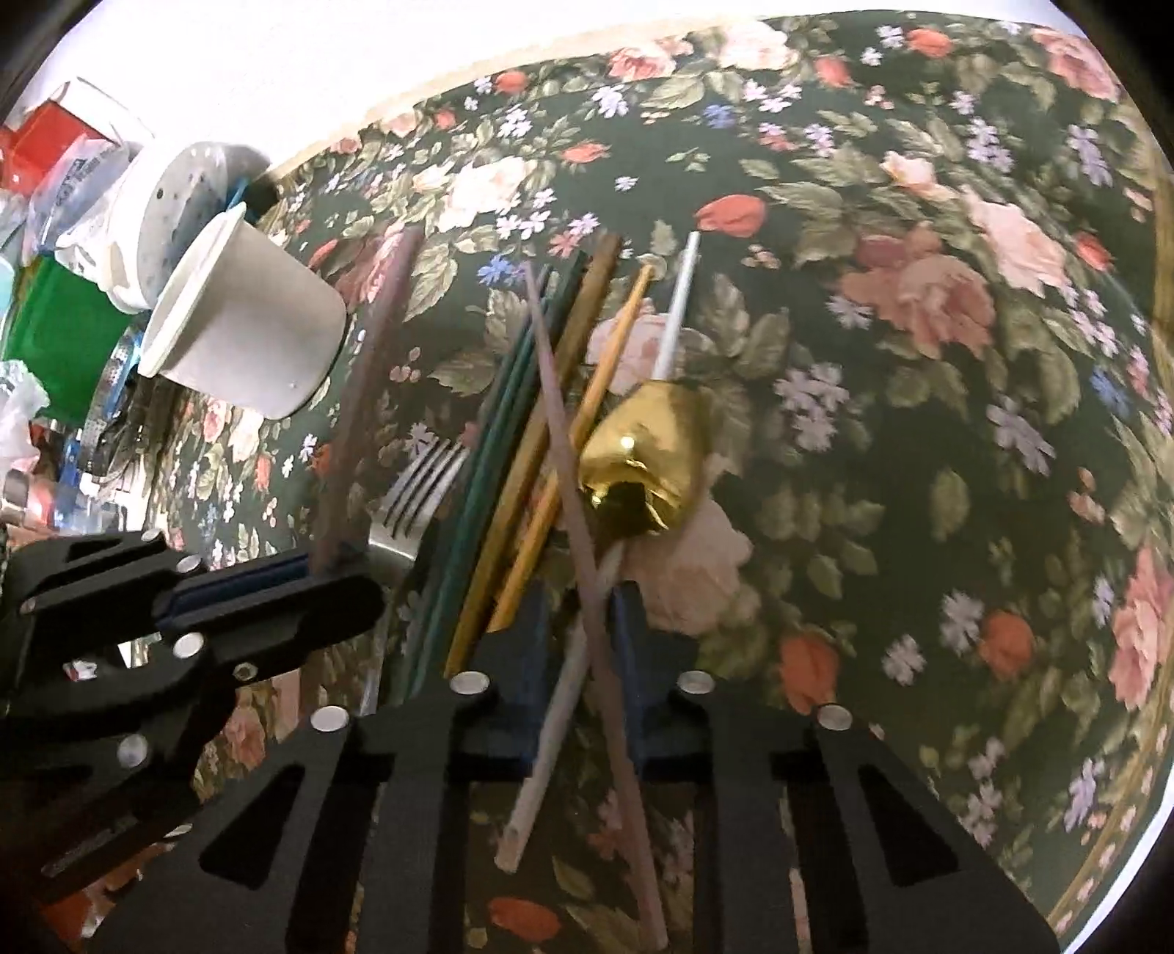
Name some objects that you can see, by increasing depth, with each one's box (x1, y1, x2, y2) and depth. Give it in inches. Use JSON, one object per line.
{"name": "white stick", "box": [495, 542, 624, 873], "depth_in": 4.6}
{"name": "white stick", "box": [651, 231, 700, 381], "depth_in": 5.4}
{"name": "brown wooden stick", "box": [445, 234, 622, 677], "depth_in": 5.7}
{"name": "silver fork", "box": [360, 438, 469, 715], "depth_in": 5.8}

